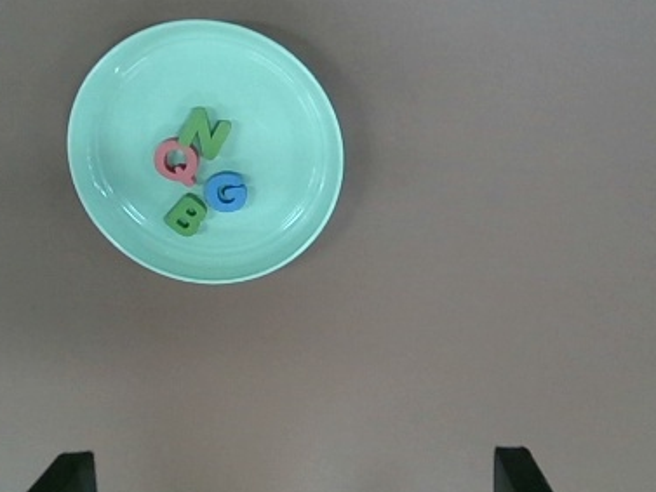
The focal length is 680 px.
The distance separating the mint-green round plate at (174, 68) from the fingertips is 372 mm.
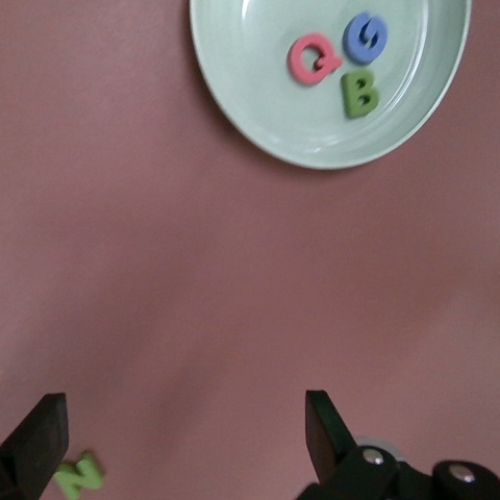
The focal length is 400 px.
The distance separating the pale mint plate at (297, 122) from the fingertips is 212 mm.
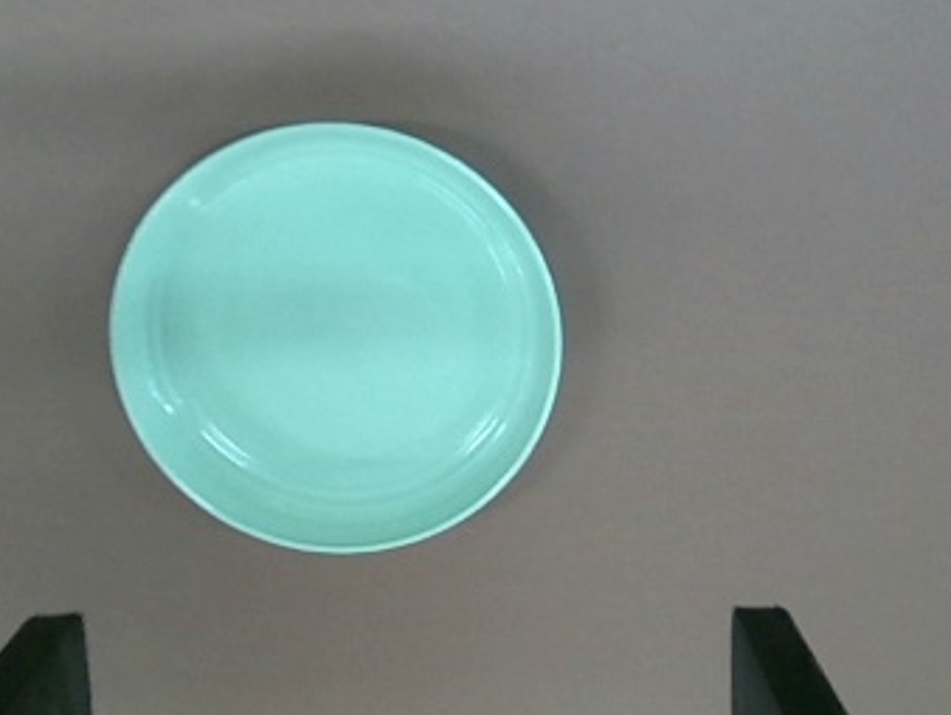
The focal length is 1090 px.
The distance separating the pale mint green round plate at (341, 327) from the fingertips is 340 mm.
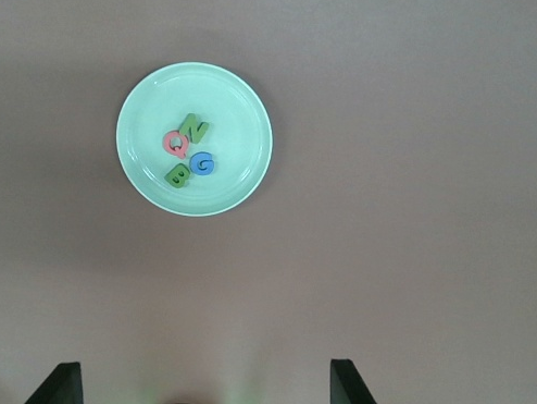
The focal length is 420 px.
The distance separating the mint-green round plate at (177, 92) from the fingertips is 429 mm.
